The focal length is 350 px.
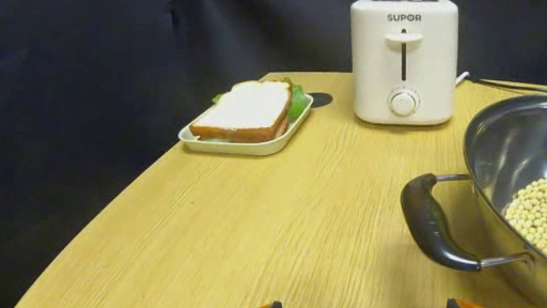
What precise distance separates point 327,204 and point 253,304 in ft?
0.35

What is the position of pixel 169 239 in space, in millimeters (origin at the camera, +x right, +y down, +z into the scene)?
(-85, 73, 255)

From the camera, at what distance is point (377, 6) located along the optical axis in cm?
29.1

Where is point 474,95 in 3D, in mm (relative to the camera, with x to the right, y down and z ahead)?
(263, -93, 393)

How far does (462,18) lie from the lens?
18.56 inches

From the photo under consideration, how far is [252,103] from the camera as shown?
37.9 centimetres

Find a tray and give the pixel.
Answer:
[249, 148]

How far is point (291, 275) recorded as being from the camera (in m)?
0.20

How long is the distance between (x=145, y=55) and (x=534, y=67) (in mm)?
734

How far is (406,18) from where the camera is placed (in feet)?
0.92

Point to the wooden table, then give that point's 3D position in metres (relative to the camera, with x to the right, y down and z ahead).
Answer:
(246, 246), at (-0.022, 0.073, 0.235)

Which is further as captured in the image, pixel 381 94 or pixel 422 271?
pixel 381 94

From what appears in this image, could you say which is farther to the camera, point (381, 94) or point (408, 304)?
point (381, 94)

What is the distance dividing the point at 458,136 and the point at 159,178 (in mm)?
311

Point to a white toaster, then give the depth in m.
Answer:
(403, 58), 0.298 m

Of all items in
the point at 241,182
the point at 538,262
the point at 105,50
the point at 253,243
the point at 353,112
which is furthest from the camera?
the point at 105,50

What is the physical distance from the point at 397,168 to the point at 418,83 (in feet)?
0.34

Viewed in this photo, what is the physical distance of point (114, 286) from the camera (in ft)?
0.71

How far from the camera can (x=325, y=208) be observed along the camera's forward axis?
25.7 cm

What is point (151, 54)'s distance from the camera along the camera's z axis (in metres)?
0.63
